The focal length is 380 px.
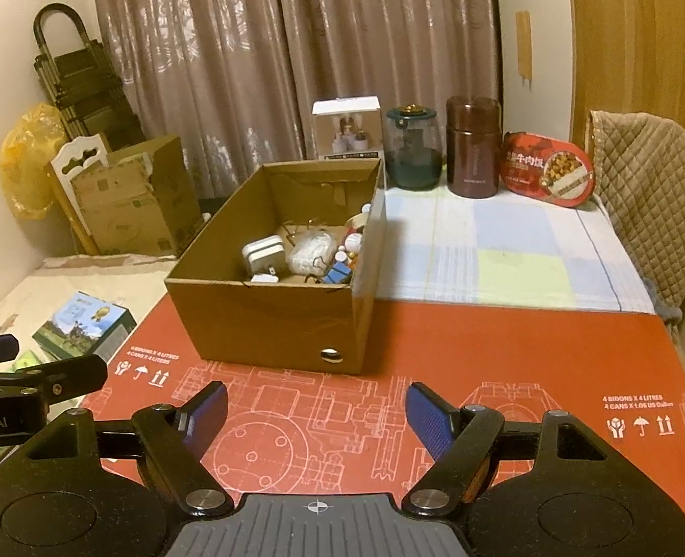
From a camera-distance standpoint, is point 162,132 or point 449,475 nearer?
point 449,475

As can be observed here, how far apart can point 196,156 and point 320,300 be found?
1805mm

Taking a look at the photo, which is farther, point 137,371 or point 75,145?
point 75,145

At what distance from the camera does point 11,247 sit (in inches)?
47.71

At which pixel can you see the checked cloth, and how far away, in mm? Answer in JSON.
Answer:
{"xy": [497, 251], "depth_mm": 588}

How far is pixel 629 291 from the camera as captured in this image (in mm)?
471

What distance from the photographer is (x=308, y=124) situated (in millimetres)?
1597

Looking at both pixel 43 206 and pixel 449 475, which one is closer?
pixel 449 475

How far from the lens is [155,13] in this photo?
4.491 ft

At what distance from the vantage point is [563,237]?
1.967ft

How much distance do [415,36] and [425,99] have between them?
28.6 centimetres

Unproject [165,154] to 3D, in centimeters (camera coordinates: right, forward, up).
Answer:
(-62.4, 120.7, 45.2)

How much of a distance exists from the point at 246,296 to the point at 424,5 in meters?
1.465

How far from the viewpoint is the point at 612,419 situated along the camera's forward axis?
0.322 metres

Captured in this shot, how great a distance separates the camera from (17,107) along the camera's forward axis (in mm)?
1116

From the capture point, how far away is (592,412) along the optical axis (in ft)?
1.101

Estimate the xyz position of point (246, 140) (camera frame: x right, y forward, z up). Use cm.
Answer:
(-46.8, 177.9, 69.4)

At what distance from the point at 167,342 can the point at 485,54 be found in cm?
155.8
